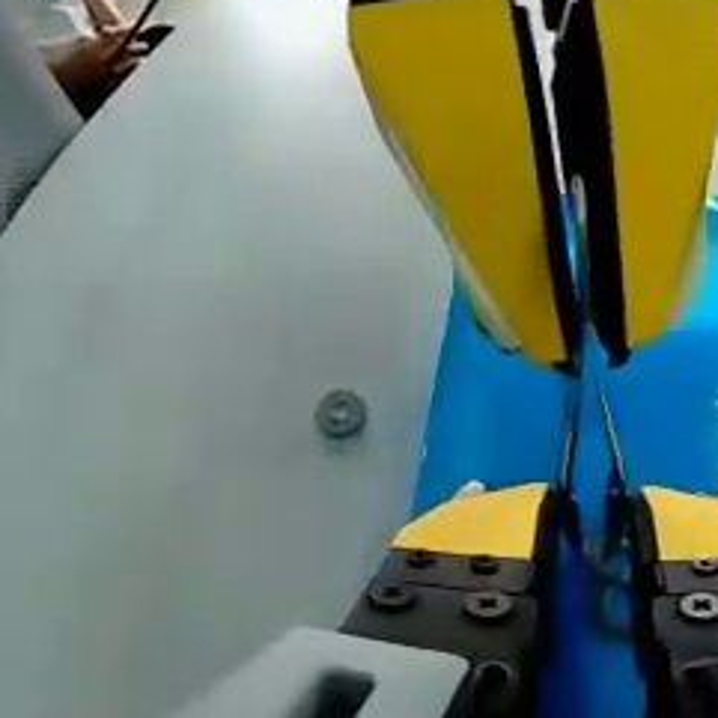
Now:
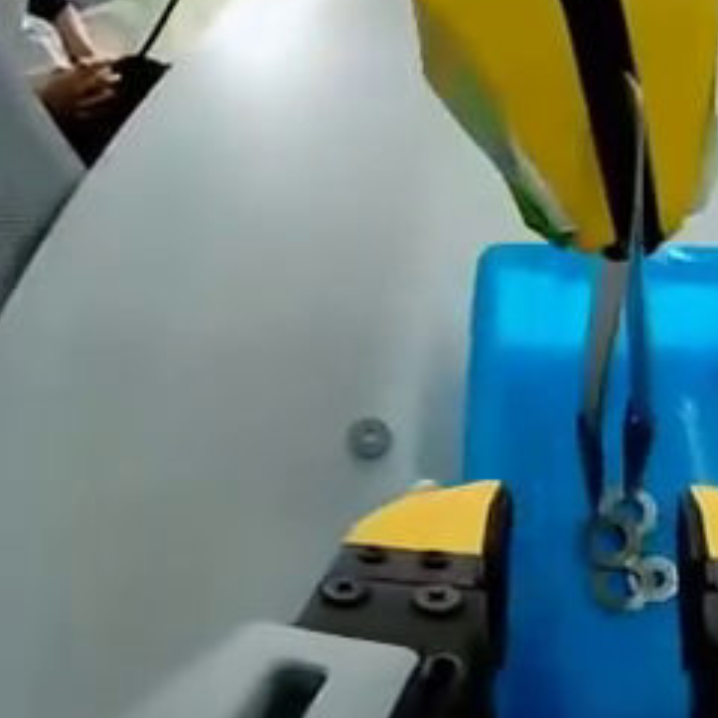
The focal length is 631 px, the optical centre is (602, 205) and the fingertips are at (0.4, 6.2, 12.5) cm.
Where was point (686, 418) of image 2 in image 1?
out of view
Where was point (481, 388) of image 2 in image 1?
[455, 369]
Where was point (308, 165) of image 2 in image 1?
[306, 126]
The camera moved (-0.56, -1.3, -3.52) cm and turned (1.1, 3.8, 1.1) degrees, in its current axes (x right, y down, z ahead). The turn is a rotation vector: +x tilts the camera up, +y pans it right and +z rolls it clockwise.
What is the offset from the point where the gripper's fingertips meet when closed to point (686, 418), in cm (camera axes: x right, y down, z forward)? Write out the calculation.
Same point in image 1: out of view, so can't triangulate
Depth ≈ 22.3 cm
Right of the camera ≈ 3.1 cm
Down from the camera ≈ 7.9 cm
Offset = (right, down, depth) - fingertips = (3.1, 7.9, 22.3) - (0.4, 6.2, 12.5) = (2.7, 1.7, 9.8) cm
Between the fingers? no
